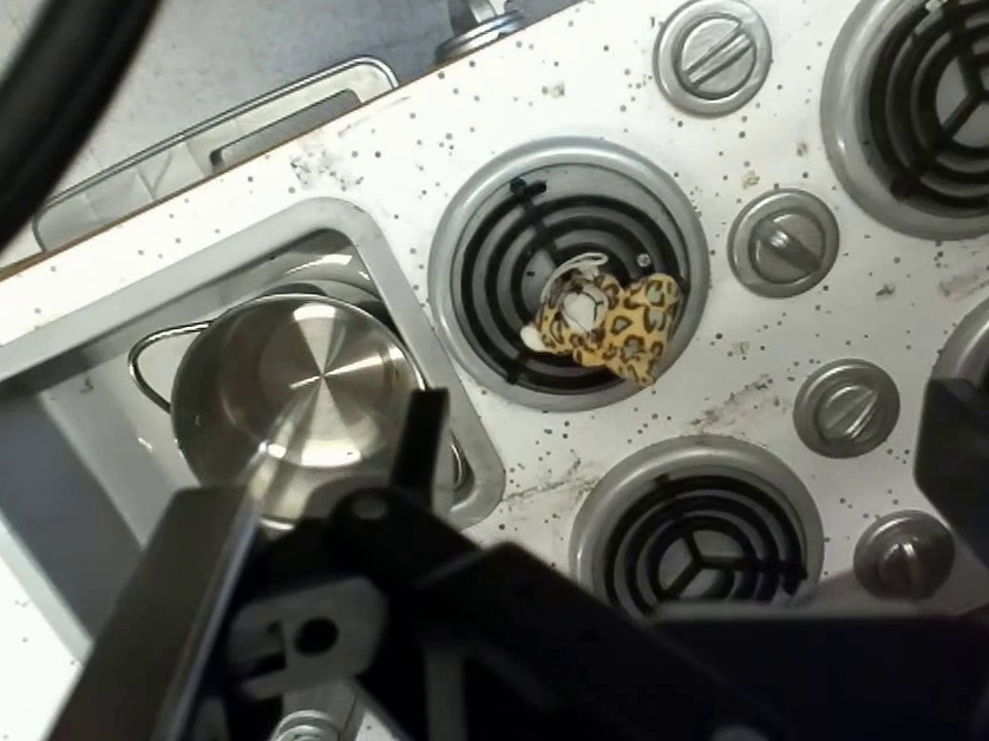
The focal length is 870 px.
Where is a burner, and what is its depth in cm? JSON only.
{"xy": [970, 93], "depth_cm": 38.1}
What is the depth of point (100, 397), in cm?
48.9
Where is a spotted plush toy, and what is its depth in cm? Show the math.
Location: (603, 323)
Endpoints: (545, 294), (670, 336)
Size in pixels = sqrt((670 - 545)^2 + (336 - 294)^2) = 132 px
Actual size ≈ 5.9 cm
Depth = focal length * actual size / size in pixels = 870 * 5.9 / 132 = 38.9 cm
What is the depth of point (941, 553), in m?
0.443
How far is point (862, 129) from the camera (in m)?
0.381
